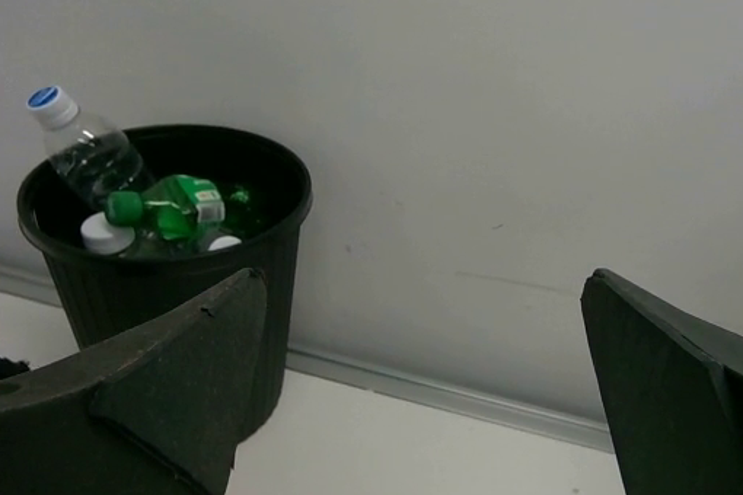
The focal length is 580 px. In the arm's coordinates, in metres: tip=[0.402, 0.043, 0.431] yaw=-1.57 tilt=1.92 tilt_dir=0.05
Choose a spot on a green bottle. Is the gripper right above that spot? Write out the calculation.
Green bottle: pixel (178, 208)
Spot straight below the gripper: below the image
Gap right in the image ≈ -0.203 m
Gap up in the image ≈ 0.330 m
Image right, in the arm's axes = (cos(yaw), sin(yaw)) = (cos(-1.57), sin(-1.57)) = (0.001, -1.000)
Image up, in the arm's axes = (-sin(yaw), cos(yaw)) = (1.000, 0.001)
Move = gap right * image right + gap up * image up = -0.203 * (0.001, -1.000) + 0.330 * (1.000, 0.001) = (0.330, 0.203) m
Target = tip + move = (0.402, 0.043) + (0.330, 0.203) = (0.732, 0.246) m
Distance to move = sqrt(0.330^2 + 0.203^2) = 0.387 m
Lined up (within 0.02 m)? 0.387 >= 0.02, so no
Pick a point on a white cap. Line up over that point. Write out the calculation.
White cap: pixel (105, 233)
Spot straight below the gripper: below the image
Gap right in the image ≈ -0.252 m
Gap up in the image ≈ 0.294 m
Image right, in the arm's axes = (cos(yaw), sin(yaw)) = (cos(-1.57), sin(-1.57)) = (0.001, -1.000)
Image up, in the arm's axes = (-sin(yaw), cos(yaw)) = (1.000, 0.001)
Move = gap right * image right + gap up * image up = -0.252 * (0.001, -1.000) + 0.294 * (1.000, 0.001) = (0.294, 0.252) m
Target = tip + move = (0.402, 0.043) + (0.294, 0.252) = (0.696, 0.295) m
Distance to move = sqrt(0.294^2 + 0.252^2) = 0.387 m
Lined up before the move (within 0.02 m)? 0.387 >= 0.02, so no
